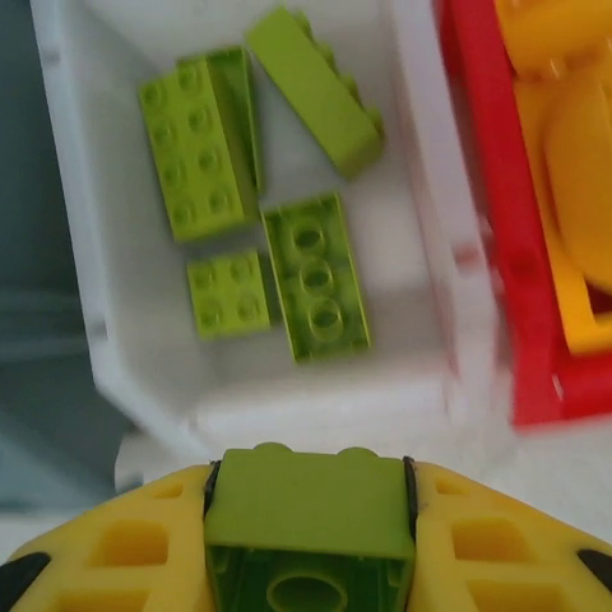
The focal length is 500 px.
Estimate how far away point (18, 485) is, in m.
0.182
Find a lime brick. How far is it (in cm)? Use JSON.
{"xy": [307, 501], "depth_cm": 7.3}
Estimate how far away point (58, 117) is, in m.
0.164
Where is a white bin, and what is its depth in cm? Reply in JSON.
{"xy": [320, 411], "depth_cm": 17.7}
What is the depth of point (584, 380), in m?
0.157
